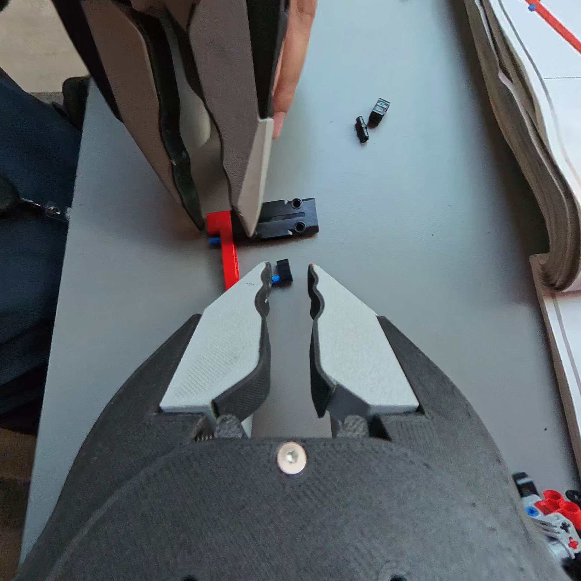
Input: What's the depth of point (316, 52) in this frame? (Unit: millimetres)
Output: 177
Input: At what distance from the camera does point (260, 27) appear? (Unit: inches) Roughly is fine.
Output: 3
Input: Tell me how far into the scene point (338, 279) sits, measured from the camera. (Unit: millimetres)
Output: 160
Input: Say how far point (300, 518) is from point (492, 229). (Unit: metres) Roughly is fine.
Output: 0.19
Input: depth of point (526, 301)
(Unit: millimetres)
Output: 151
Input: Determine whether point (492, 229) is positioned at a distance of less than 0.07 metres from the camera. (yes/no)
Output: no
